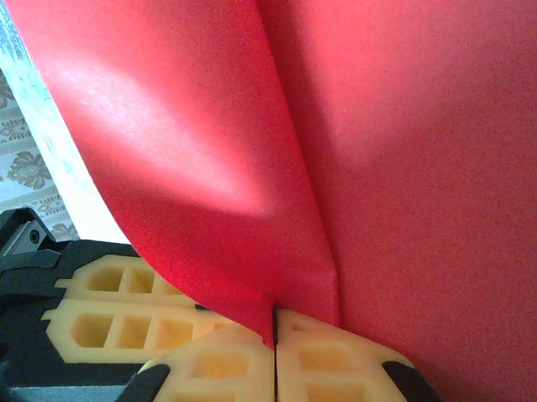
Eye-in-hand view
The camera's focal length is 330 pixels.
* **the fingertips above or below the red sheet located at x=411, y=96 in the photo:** below
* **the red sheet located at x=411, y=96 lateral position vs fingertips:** right: 1.9 cm
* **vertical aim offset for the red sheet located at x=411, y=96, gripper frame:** up: 6.5 cm
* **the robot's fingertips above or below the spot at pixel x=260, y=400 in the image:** above
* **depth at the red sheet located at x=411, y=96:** 4.7 cm
